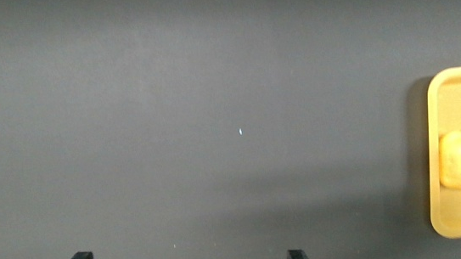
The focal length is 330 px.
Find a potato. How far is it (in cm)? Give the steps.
Pixel: (459, 159)
Edge pixels: (460, 131), (460, 188)
Apparent span = 188 - 131 = 57 px
Real span ≈ 8.6 cm
Distance from the camera = focal length · real span / apparent span = 330 · 8.6 / 57 = 49.8 cm
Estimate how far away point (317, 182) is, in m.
0.532
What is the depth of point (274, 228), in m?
0.542
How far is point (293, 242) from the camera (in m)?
0.544
